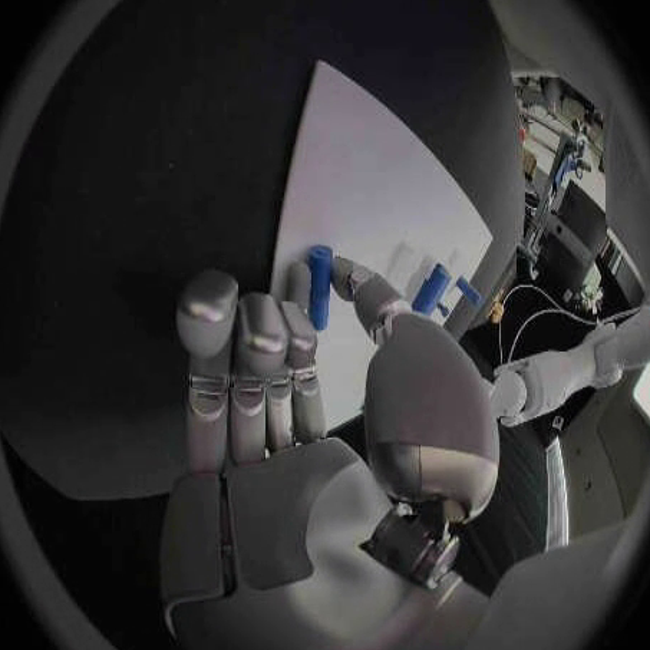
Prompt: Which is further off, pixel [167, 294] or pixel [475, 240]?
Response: pixel [475, 240]

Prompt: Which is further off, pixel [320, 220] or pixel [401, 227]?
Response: pixel [401, 227]

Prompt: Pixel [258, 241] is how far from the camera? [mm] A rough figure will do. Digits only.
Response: 106

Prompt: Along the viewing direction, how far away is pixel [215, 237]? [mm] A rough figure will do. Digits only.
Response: 91

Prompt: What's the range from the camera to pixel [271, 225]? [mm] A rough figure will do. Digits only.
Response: 104

